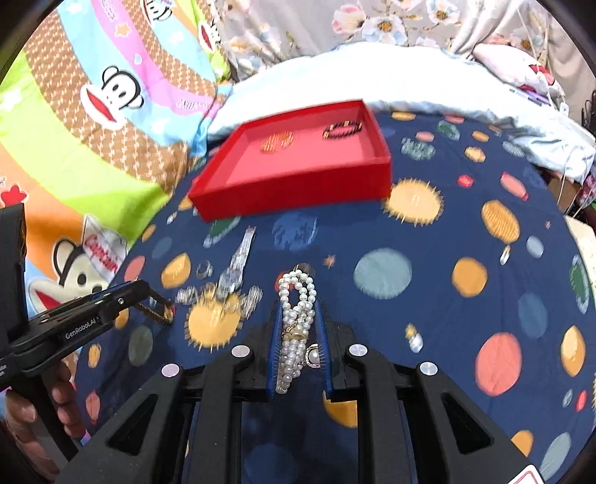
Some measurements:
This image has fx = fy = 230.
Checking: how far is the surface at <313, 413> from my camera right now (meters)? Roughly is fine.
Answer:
0.13 m
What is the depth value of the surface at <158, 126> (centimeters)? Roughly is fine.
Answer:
46 cm
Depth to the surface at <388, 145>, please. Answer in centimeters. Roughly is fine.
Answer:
30 cm
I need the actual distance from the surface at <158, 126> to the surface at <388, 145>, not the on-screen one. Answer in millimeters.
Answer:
557 mm
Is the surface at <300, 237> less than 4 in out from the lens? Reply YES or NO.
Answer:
NO
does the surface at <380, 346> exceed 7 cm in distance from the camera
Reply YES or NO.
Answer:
YES
